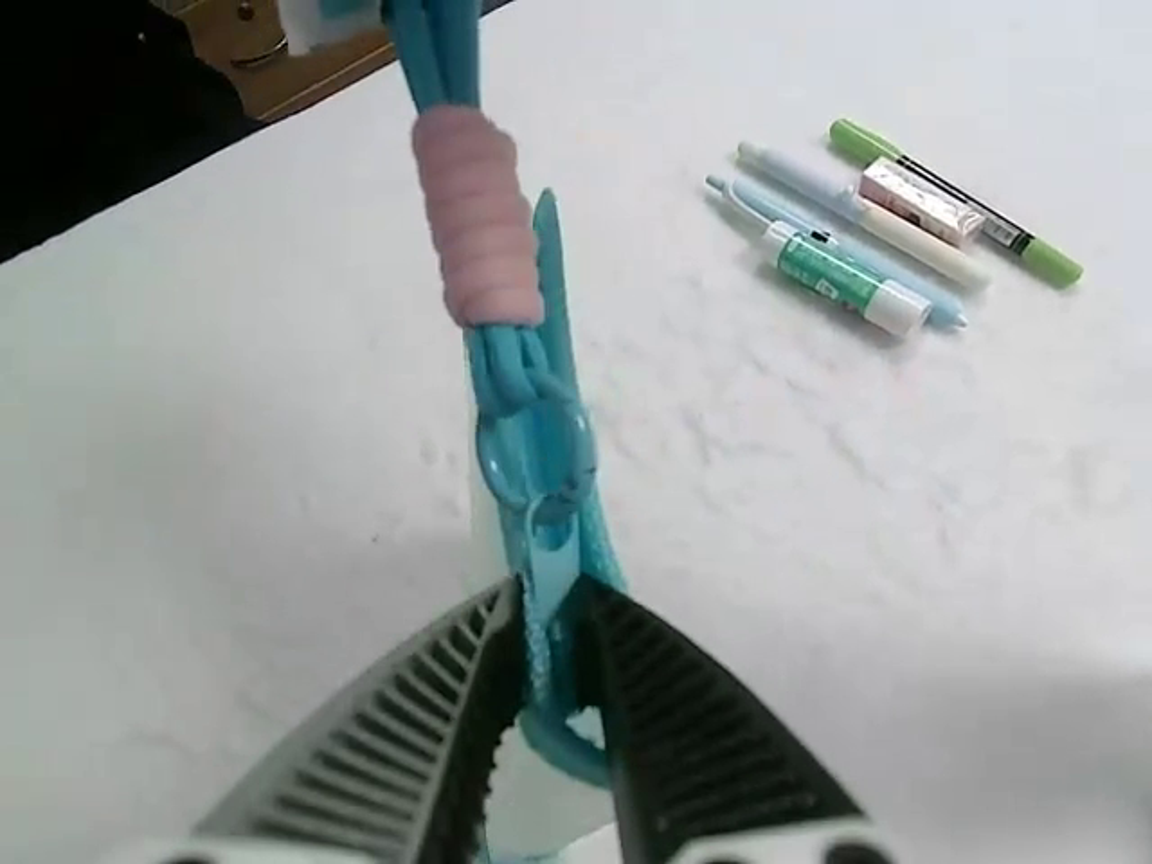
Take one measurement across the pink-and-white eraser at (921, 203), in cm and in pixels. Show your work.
Physical span ~ 4.8 cm
Opposite edges: (865, 171), (973, 233)
Span in pixels = sqrt((973 - 865)**2 + (233 - 171)**2) = 125 px
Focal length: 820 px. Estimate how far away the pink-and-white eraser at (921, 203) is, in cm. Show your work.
Depth = focal length * physical span / span in pixels = 820 * 4.8 / 125 = 31.5 cm
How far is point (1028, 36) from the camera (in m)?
0.344
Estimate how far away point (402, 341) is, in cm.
33.7
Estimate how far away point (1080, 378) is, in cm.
30.1
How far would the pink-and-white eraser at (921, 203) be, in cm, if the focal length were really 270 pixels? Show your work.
Depth = focal length * physical span / span in pixels = 270 * 4.8 / 125 = 10.4 cm
